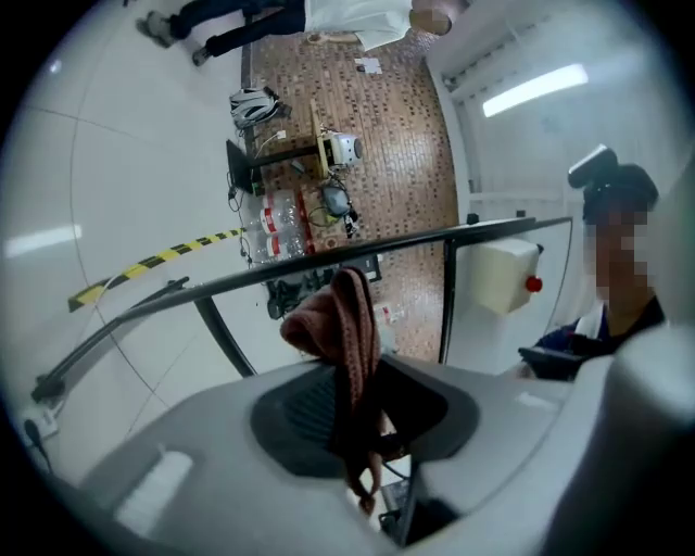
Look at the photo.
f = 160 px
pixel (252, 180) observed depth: 133.3 centimeters
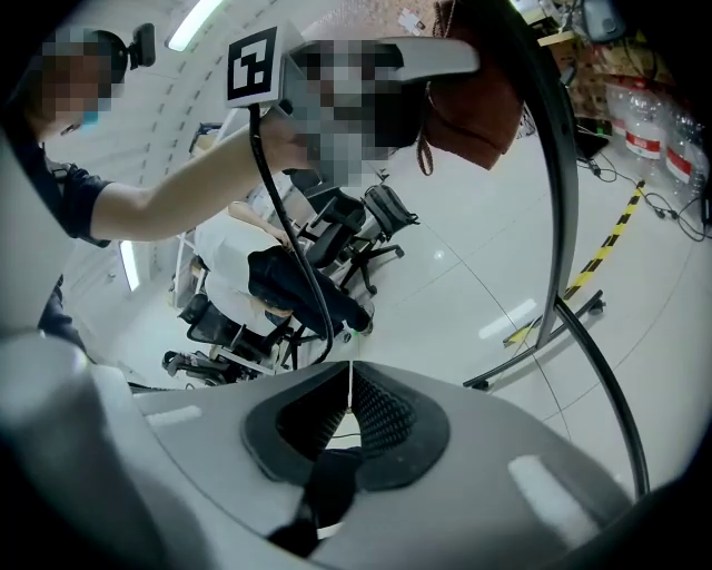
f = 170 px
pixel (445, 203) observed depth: 116.2 centimeters
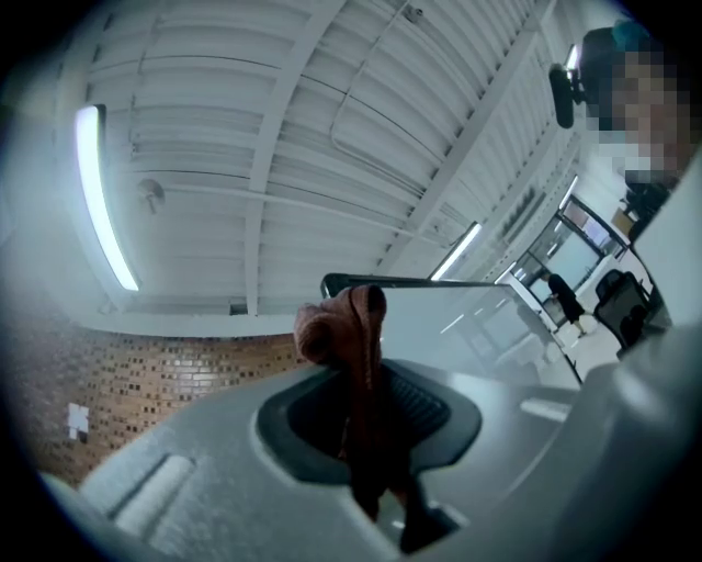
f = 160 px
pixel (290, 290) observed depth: 178.8 centimeters
